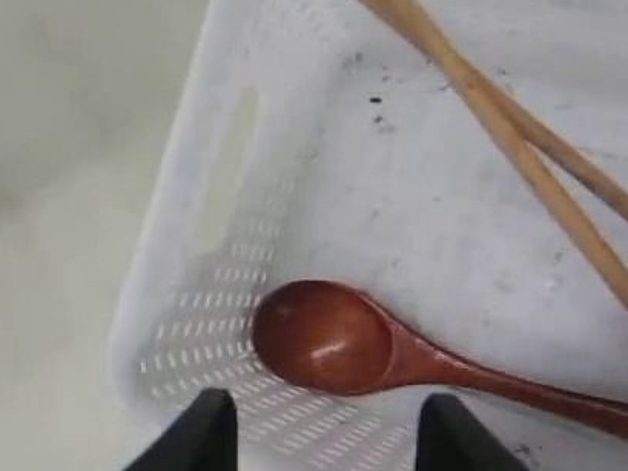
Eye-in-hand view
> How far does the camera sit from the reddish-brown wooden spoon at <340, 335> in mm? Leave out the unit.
265
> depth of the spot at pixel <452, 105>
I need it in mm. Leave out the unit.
279
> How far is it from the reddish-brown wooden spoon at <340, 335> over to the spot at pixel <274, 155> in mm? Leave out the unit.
71
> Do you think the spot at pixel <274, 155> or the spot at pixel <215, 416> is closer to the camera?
spot at pixel <215, 416>
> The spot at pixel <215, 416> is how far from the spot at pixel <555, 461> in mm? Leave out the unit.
186
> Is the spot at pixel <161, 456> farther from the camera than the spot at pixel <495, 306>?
no
